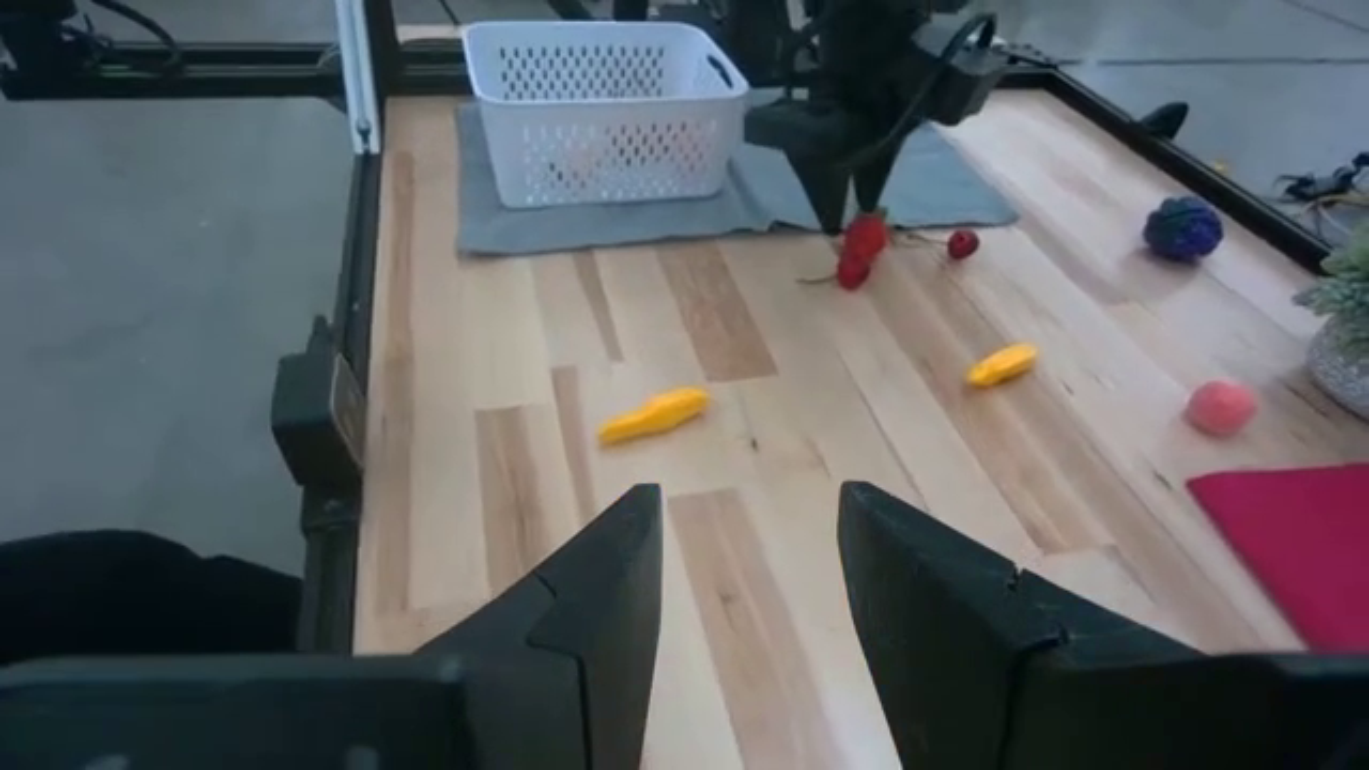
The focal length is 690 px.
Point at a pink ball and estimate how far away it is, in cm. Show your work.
Location: (1220, 413)
Opposite edges: (1221, 381), (1221, 435)
Size in the image = 435 - 381 = 54 px
Real size ~ 3.2 cm
Depth = focal length * real size / size in the image = 690 * 3.2 / 54 = 40.9 cm
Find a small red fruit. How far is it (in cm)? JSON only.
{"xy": [963, 244], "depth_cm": 51.5}
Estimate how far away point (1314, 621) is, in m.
0.328
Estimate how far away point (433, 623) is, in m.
0.286
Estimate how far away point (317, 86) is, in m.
0.596
